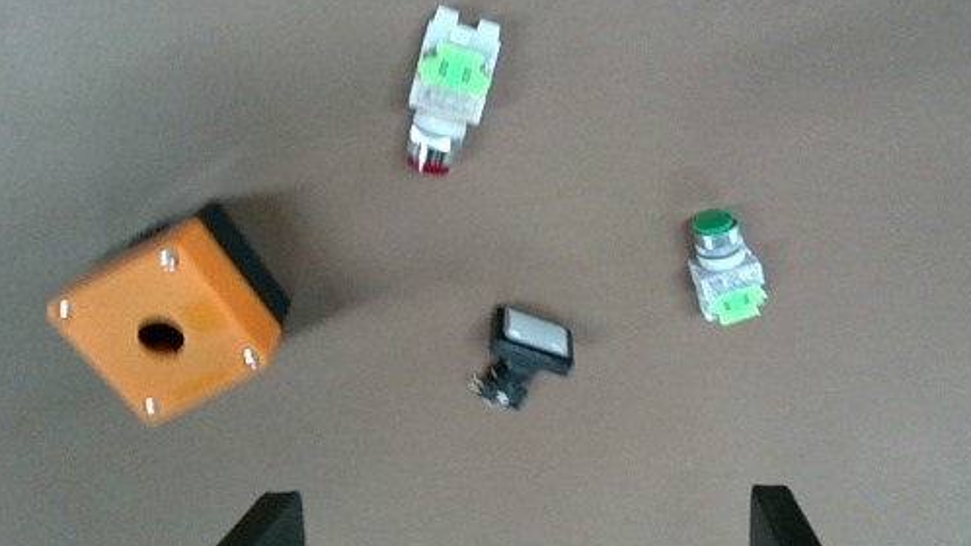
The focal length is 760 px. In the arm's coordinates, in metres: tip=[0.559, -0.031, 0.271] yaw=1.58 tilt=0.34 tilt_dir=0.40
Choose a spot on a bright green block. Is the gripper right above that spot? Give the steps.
Bright green block: pixel (455, 69)
Going straight down, the gripper lands at: (493, 139)
Gap right in the image ≈ -0.018 m
Gap up in the image ≈ 0.045 m
Image right, in the arm's axes = (cos(yaw), sin(yaw)) = (cos(1.58), sin(1.58)) = (-0.009, 1.000)
Image up, in the arm's axes = (-sin(yaw), cos(yaw)) = (-1.000, -0.009)
Move = gap right * image right + gap up * image up = -0.018 * (-0.009, 1.000) + 0.045 * (-1.000, -0.009) = (-0.045, -0.018) m
Target = tip + move = (0.559, -0.031) + (-0.045, -0.018) = (0.514, -0.049) m
Distance to move = sqrt((-0.045)^2 + (-0.018)^2) = 0.048 m
Lined up (within 0.02 m)? 0.048 >= 0.02, so no
